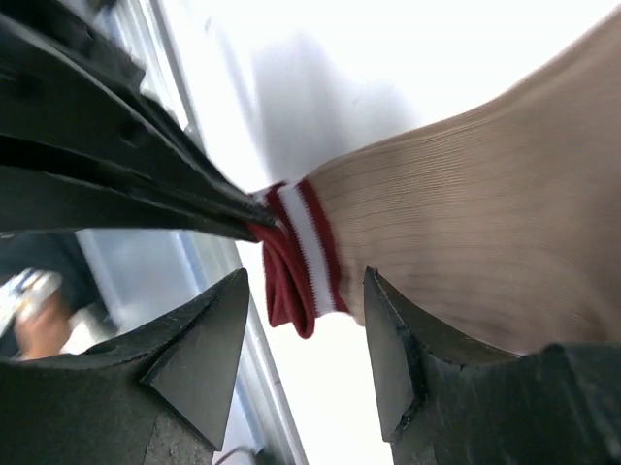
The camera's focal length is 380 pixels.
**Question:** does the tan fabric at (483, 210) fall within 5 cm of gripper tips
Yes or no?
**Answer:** No.

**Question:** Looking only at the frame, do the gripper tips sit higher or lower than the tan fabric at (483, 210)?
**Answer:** Lower.

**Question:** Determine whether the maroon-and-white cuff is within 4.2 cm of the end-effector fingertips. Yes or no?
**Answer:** Yes.

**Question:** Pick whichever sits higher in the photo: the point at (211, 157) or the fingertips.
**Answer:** The point at (211, 157).

